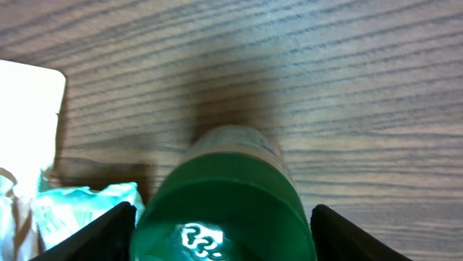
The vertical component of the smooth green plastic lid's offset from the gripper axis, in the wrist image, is 2 cm up.
